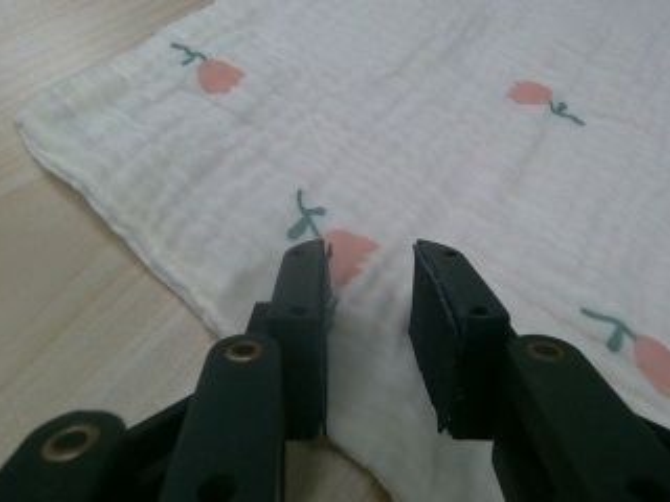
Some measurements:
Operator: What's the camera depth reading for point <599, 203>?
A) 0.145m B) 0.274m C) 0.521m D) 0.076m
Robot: A
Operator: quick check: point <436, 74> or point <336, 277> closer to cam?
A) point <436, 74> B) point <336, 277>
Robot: B
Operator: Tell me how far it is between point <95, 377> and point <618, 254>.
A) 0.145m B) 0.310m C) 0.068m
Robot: A
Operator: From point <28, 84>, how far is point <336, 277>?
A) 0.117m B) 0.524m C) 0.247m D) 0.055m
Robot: A
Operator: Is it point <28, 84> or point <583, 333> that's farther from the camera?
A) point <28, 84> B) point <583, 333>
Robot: A
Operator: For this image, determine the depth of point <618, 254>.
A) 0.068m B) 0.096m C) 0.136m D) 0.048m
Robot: C
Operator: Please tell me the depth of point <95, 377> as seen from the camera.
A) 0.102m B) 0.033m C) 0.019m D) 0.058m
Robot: A
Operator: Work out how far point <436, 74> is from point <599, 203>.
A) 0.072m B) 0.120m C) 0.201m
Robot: A
